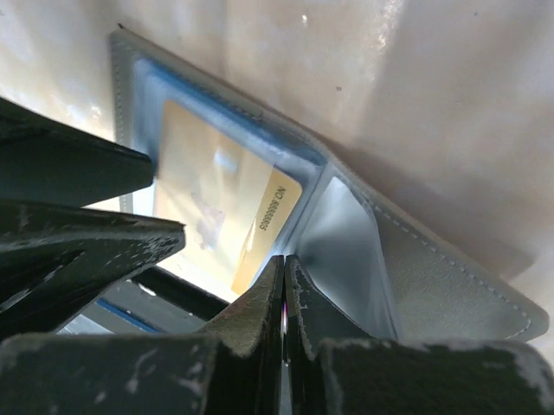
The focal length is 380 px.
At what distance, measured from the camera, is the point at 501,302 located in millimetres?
106

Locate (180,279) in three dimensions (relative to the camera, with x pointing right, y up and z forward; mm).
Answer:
(-61, -46, 239)

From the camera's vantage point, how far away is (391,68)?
92mm

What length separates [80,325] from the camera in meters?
0.40

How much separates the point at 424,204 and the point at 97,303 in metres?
0.30

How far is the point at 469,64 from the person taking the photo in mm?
83

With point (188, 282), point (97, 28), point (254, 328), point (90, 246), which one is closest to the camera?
point (254, 328)

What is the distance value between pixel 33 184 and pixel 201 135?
0.06 m

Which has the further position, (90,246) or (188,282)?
(188,282)

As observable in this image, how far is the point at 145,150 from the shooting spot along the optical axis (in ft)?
0.49

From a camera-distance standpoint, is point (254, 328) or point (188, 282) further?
point (188, 282)

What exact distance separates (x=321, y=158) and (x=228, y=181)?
0.04 m

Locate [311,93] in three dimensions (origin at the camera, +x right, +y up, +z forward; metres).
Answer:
(0.010, 0.033, 0.107)

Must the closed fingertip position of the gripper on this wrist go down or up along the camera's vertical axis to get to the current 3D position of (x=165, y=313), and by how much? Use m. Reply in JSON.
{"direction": "down", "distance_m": 0.056}

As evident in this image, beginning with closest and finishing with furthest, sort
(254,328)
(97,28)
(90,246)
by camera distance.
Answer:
(254,328) → (90,246) → (97,28)

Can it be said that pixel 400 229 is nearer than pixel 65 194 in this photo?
Yes

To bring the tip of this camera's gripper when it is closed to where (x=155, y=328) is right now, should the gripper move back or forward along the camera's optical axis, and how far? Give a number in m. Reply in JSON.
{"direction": "forward", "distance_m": 0.159}

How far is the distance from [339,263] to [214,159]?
5.6 centimetres

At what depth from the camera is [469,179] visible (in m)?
0.10

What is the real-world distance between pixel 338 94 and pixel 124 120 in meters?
0.09

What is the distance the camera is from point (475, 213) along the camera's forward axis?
10.6 centimetres

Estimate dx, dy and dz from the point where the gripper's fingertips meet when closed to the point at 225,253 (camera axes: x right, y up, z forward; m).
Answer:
(-0.026, 0.001, 0.016)

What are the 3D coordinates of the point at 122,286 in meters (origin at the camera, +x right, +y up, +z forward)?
(-0.115, -0.059, 0.283)

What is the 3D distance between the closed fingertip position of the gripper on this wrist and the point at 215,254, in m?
0.04

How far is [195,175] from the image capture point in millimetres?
142

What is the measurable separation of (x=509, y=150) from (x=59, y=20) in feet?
0.50

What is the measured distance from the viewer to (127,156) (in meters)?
0.14
